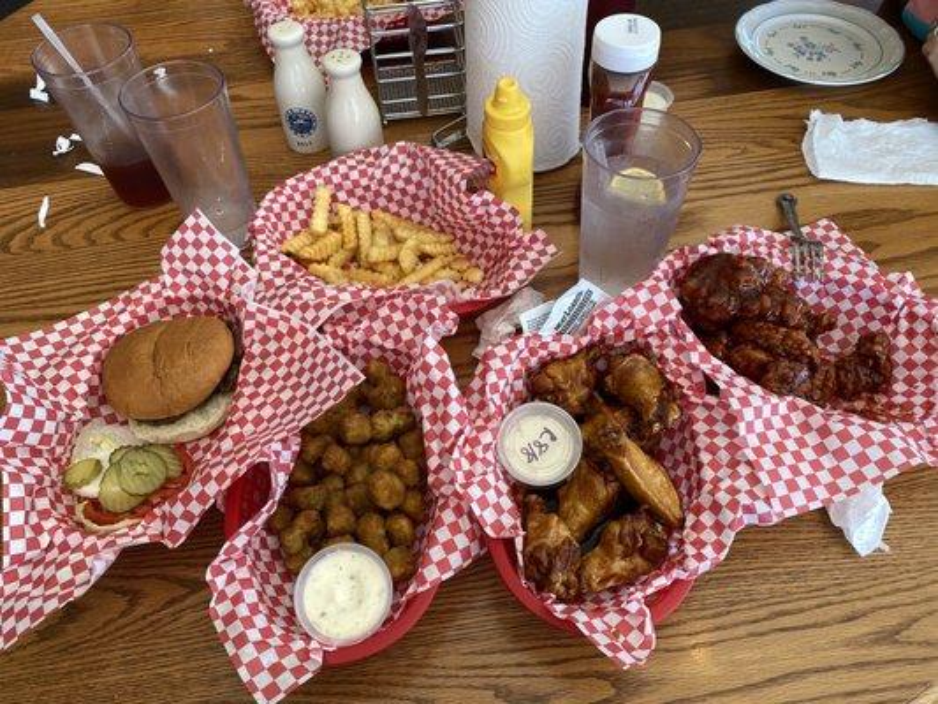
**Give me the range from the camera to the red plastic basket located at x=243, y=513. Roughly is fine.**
roughly 0.69 metres

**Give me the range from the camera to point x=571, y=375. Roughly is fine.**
roughly 0.72 metres

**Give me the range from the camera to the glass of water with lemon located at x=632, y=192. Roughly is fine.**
roughly 0.76 metres

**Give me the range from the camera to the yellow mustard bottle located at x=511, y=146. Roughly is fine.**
roughly 0.79 metres

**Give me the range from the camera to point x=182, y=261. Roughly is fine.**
roughly 0.78 metres

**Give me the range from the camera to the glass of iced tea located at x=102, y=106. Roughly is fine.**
roughly 0.85 metres

